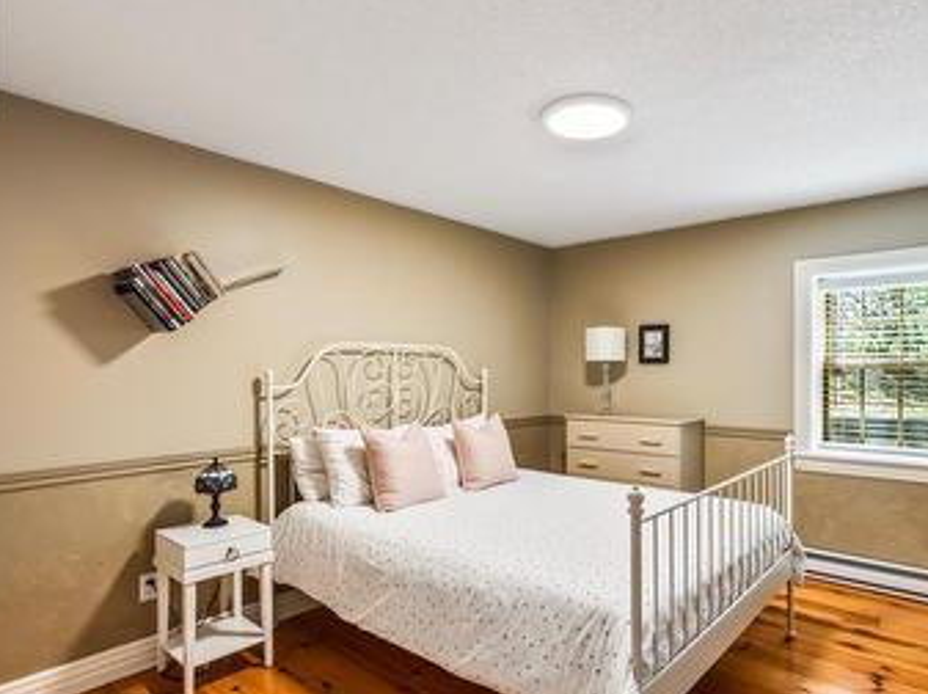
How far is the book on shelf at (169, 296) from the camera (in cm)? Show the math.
Endpoints: (153, 261), (186, 324)
Actual size ~ 30.2 cm
Size in pixels = sqrt((186 - 153)**2 + (324 - 261)**2) = 71 px
Focal length ~ 580 px
Distance from the camera = focal length * actual size / size in pixels = 580 * 30.2 / 71 = 246.7 cm
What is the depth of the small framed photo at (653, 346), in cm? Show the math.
Endpoints: (653, 323), (653, 364)
Actual size ~ 29.9 cm
Size in pixels = 364 - 323 = 41 px
Distance from the camera = focal length * actual size / size in pixels = 580 * 29.9 / 41 = 423.0 cm
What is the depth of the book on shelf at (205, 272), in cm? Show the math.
Endpoints: (183, 252), (219, 296)
Actual size ~ 25.4 cm
Size in pixels = sqrt((219 - 183)**2 + (296 - 252)**2) = 57 px
Distance from the camera = focal length * actual size / size in pixels = 580 * 25.4 / 57 = 258.5 cm
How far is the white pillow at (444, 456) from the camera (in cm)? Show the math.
Endpoints: (436, 425), (458, 490)
Actual size ~ 38.0 cm
Size in pixels = sqrt((458 - 436)**2 + (490 - 425)**2) = 69 px
Distance from the camera = focal length * actual size / size in pixels = 580 * 38.0 / 69 = 319.4 cm
